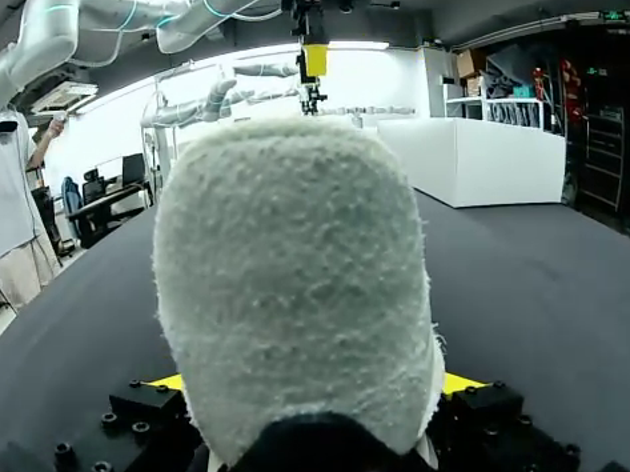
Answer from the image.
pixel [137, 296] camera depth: 24 centimeters
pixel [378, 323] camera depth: 5 centimeters
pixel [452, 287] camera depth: 20 centimeters
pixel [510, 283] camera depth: 20 centimeters
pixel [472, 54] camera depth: 325 centimeters
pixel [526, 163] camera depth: 38 centimeters
